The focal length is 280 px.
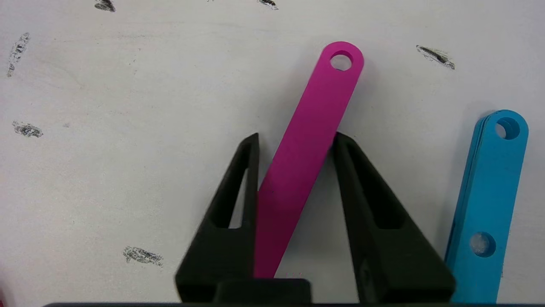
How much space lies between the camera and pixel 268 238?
0.111 metres

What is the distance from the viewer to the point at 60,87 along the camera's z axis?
0.136 meters

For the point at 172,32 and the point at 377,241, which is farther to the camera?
the point at 172,32

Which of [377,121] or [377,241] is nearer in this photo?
[377,241]

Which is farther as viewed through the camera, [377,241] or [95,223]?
[95,223]

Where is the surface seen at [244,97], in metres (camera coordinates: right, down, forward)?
(-0.014, -0.028, 0.132)

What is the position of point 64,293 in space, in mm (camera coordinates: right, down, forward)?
(-91, 59, 119)

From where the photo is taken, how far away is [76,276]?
120 mm

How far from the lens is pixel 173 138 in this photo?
130 millimetres

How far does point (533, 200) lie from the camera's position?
120 mm

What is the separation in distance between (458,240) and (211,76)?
0.130 metres

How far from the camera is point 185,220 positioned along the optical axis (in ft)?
0.403

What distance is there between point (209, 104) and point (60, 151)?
7.4cm

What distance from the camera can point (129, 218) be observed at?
0.124 meters

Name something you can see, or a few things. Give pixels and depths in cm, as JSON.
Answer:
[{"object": "loose pink bar", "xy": [323, 102], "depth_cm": 12.0}]

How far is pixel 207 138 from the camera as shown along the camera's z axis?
129 millimetres

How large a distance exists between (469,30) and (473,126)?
0.161ft

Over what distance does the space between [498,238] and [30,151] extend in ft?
0.690
